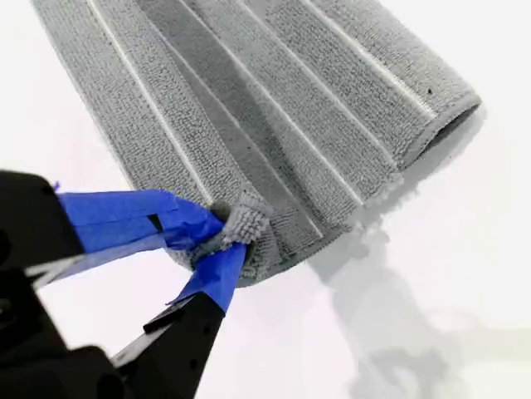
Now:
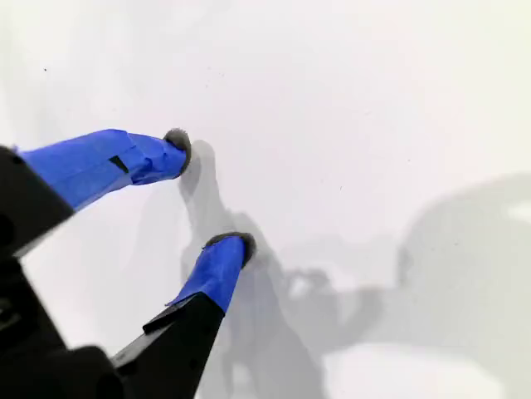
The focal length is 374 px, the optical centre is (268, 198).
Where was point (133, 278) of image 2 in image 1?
[332, 382]
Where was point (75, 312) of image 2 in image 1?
out of view
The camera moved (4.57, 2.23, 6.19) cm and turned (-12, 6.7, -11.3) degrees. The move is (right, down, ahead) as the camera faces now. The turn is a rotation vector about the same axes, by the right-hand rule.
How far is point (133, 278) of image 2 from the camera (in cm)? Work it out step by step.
Match in image 1: (332, 382)
Lens distortion: small
Corrected for the turn = (332, 382) rotated by (12, -6.7, 11.3) degrees = (258, 296)
Disparity in x = 258 - 133 = 125 px
Pixels from centre = 258 - 268 = -10 px
Depth = (focal length * move right - pixels from centre * move ahead) / disparity = (374 * 4.57 - (-10) * 6.19) / 125 = (1709.18 - (-61.9)) / 125 = 1771.08 / 125 = 14.2 cm
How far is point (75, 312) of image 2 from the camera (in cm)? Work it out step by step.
Match in image 1: out of view, so can't triangulate
Depth: about 16.2 cm
